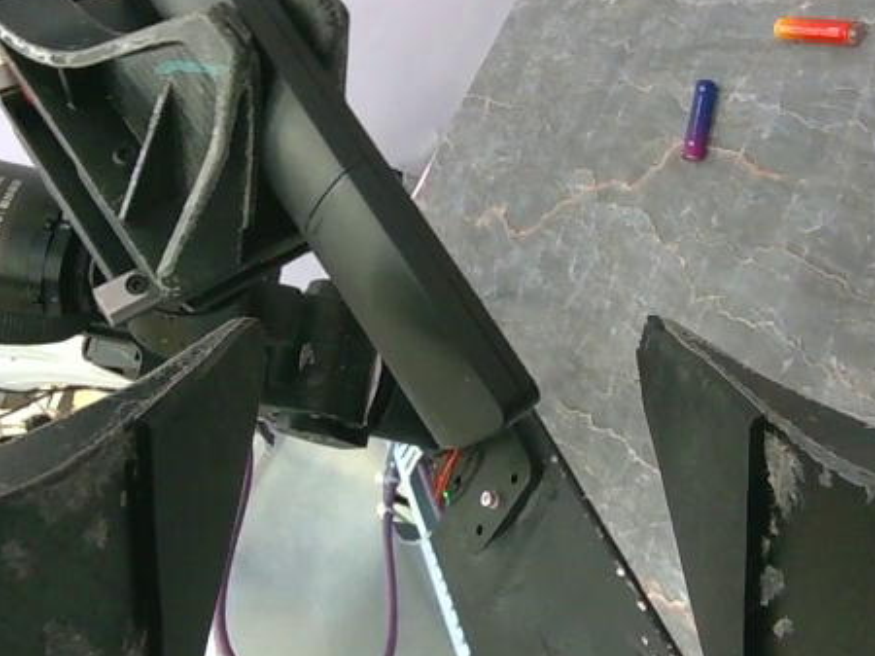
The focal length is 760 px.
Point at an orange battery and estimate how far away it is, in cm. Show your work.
Location: (788, 28)
Opposite edges: (774, 26), (865, 34)
Size in the image = √((865 - 774)² + (34 - 26)²) = 91 px
Physical size ≈ 4.2 cm
Depth = focal length × physical size / size in the image = 760 × 4.2 / 91 = 35.1 cm
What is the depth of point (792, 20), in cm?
35.6
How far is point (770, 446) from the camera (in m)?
0.089
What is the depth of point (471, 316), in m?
0.140
